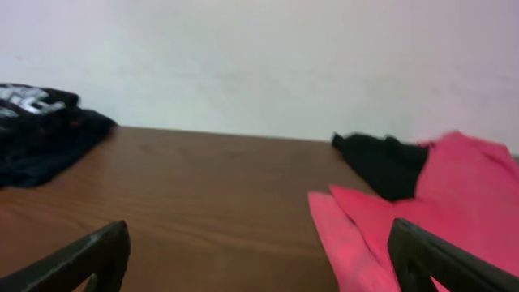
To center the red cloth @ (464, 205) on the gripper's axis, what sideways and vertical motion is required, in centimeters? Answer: 29.5 cm right, 16.3 cm down
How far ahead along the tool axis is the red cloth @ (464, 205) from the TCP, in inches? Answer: Roughly 9.2 in
